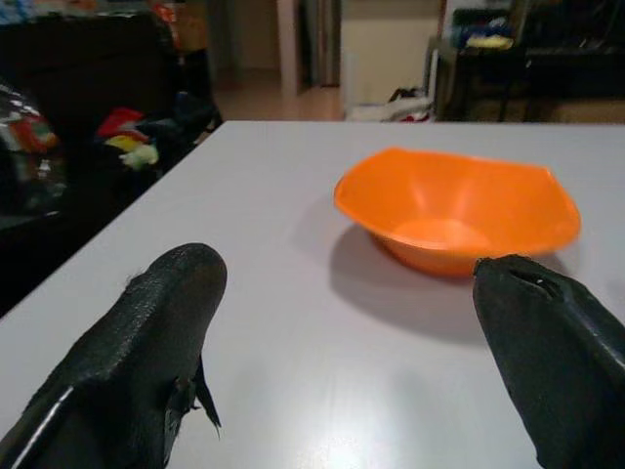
What distance separates pixel x=398, y=377 from pixel x=135, y=164? (in cm)
105.0
Pixel x=548, y=319 is how far from the camera? (in cm)
7.3
What distance separates pixel x=463, y=176 from the camera? (in cm)
37.2
What's farther from the viewpoint: pixel x=135, y=164 or pixel x=160, y=216?
pixel x=135, y=164
What depth would a depth sensor at the camera report for pixel x=347, y=350? (in cm)
25.4
Is it pixel x=67, y=265 or pixel x=398, y=377 that's farther from the camera?
pixel x=67, y=265
Give the 3D distance separating pixel x=548, y=319 and pixel x=67, y=265. (in cm)
37.5
